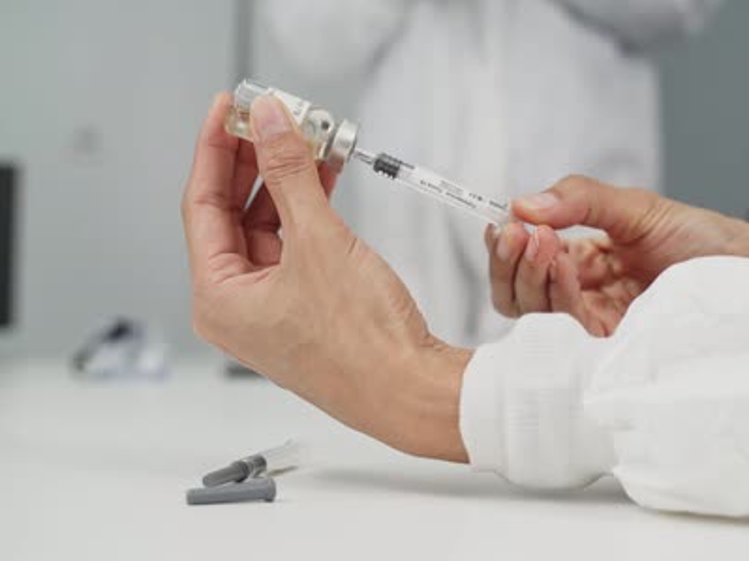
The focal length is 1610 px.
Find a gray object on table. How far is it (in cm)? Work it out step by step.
Position in the image: (235, 492)
Endpoints: (186, 498), (276, 488)
Size in the image = √((276 - 186)² + (498 - 488)²) = 91 px
Physical size ≈ 3.0 cm
Distance = focal length × physical size / size in the image = 1610 × 3.0 / 91 = 53.1 cm
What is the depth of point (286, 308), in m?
0.549
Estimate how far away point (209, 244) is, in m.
0.594
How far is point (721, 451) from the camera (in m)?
0.473
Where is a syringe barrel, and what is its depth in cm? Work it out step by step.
Position in the image: (443, 190)
Endpoints: (376, 160), (511, 218)
Size in the image = √((511 - 376)² + (218 - 160)²) = 147 px
Physical size ≈ 5.7 cm
Distance = focal length × physical size / size in the image = 1610 × 5.7 / 147 = 62.4 cm
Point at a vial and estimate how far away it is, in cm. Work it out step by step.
Position in the image: (306, 119)
Endpoints: (235, 100), (355, 143)
Size in the image = √((355 - 235)² + (143 - 100)²) = 127 px
Physical size ≈ 4.7 cm
Distance = focal length × physical size / size in the image = 1610 × 4.7 / 127 = 59.6 cm
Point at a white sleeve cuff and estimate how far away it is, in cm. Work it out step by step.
Position in the image: (535, 406)
Endpoints: (526, 318), (543, 486)
Size in the image = √((543 - 526)² + (486 - 318)²) = 169 px
Physical size ≈ 5.5 cm
Distance = focal length × physical size / size in the image = 1610 × 5.5 / 169 = 52.4 cm
